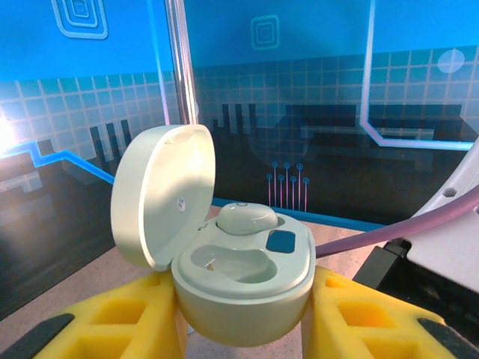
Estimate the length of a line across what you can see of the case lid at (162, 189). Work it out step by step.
Physical size ≈ 4.2 cm
Edges: (153, 268), (171, 125)
Apparent size = √((171 − 153)² + (268 − 125)²) = 144 px
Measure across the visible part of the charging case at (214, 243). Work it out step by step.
Physical size ≈ 6.6 cm
Edges: (124, 153), (296, 324)
Apparent size = √((296 − 124)² + (324 − 153)²) = 243 px
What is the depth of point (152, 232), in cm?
9.5
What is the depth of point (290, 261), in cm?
7.9
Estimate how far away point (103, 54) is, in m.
0.65
